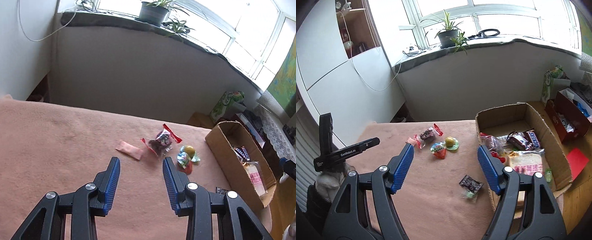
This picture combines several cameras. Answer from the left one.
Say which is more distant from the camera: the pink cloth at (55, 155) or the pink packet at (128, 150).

The pink packet.

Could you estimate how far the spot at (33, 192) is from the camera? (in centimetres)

Roughly 13cm.

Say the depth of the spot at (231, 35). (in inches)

Roughly 48in.

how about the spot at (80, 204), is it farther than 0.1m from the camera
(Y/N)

N.

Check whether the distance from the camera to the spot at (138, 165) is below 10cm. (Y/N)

N.

